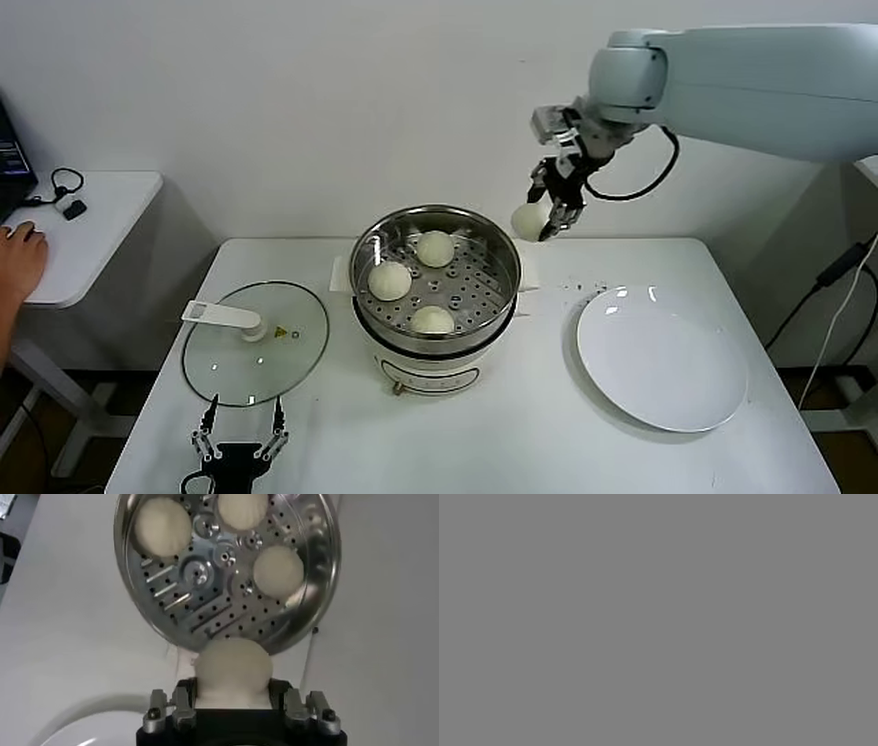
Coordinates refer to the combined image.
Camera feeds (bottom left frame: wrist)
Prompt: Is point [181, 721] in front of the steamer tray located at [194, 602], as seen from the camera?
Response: Yes.

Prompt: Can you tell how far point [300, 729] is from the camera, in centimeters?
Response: Approximately 14.5 cm.

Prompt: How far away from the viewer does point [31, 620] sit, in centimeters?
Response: Approximately 45.7 cm.

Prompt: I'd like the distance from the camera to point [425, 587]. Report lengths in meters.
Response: Approximately 0.673 m.

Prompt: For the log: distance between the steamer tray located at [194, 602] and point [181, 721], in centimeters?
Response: Approximately 25.1 cm.

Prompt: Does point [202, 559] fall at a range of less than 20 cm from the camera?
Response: No.

